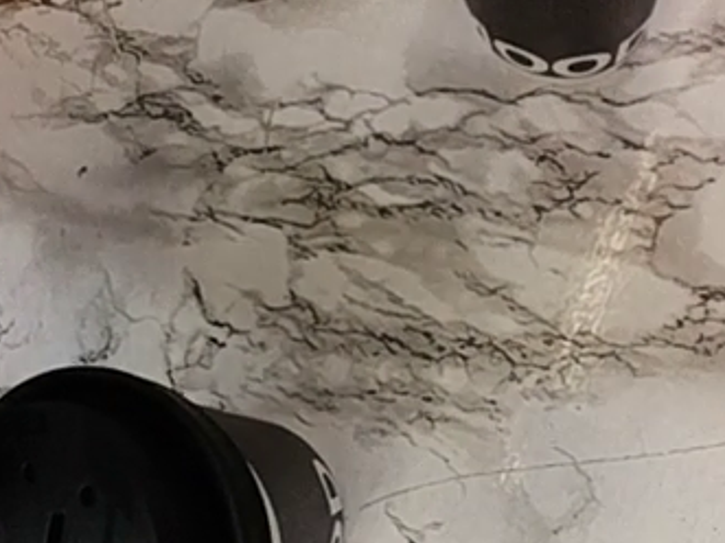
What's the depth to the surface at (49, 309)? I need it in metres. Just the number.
0.295
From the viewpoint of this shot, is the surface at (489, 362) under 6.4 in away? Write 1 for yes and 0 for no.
0
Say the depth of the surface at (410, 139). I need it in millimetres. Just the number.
270
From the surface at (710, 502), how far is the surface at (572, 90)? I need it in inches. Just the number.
5.8
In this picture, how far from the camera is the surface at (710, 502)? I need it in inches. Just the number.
8.7
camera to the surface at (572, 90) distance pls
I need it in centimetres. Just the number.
25.9
